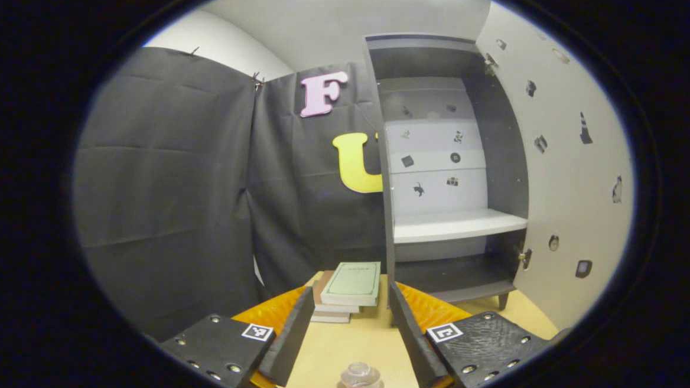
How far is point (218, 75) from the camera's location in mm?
705

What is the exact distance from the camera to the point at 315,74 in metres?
0.94

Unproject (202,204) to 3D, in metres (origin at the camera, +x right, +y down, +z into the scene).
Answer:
(-0.647, 0.054, 0.681)

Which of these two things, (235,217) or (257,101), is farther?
(257,101)

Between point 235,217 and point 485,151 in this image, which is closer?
point 485,151

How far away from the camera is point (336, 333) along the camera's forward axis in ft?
1.35

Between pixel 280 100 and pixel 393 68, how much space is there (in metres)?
0.71

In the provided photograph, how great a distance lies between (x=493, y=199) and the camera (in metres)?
0.50

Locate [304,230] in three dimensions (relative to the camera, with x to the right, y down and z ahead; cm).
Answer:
(-20.4, 20.8, 91.4)

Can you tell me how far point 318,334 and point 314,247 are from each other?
0.53 metres

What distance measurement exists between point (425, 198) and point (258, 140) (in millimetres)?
914

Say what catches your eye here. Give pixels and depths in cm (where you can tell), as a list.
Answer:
- small clear bottle (360, 376)
- grey cabinet (447, 156): 59.7 cm

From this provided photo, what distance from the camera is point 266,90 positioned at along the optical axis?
992 millimetres

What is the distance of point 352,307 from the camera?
18.82 inches

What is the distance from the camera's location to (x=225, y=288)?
2.203ft

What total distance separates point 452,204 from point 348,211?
45.1 centimetres

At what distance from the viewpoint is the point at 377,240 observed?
2.684ft

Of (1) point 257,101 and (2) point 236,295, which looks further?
(1) point 257,101
